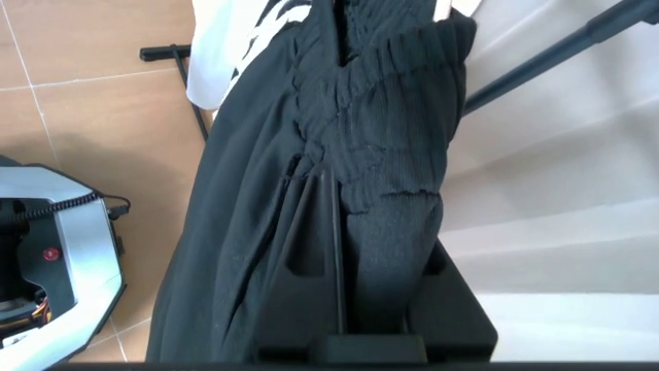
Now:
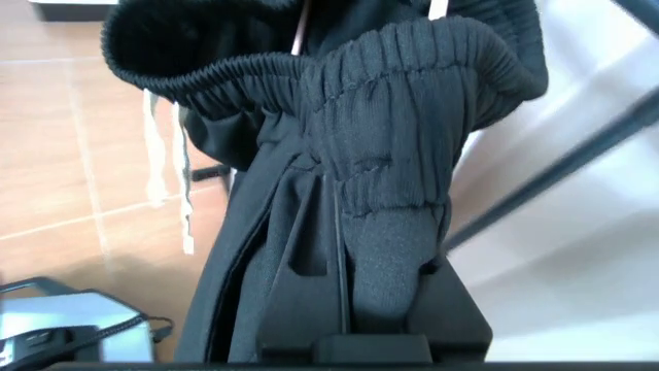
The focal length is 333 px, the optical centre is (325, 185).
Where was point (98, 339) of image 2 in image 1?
[51, 212]
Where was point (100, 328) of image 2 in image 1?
[52, 201]
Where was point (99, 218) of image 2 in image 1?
[34, 91]
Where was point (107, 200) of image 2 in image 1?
[42, 70]
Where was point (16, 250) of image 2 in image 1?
out of view
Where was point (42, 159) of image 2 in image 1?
out of view
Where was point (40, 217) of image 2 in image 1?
out of view
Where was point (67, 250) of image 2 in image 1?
[0, 122]
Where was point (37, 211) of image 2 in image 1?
out of view
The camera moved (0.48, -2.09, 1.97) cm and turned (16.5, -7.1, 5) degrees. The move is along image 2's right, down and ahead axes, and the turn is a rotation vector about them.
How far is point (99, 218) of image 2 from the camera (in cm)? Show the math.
Same point in image 1: (34, 91)
Lens distortion: small
With the camera's turn undone = (34, 91) rotated by (-16.5, 7.1, -5) degrees = (104, 214)
Parallax in x = 104 - 99 = 5 px, too small to triangulate
Depth by eye: about 117.1 cm
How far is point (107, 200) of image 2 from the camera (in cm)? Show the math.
Same point in image 1: (42, 70)
Lens distortion: small
With the camera's turn undone = (42, 70) rotated by (-16.5, 7.1, -5) degrees = (113, 195)
Parallax in x = 113 - 107 = 6 px, too small to triangulate
Depth by eye: about 121.2 cm
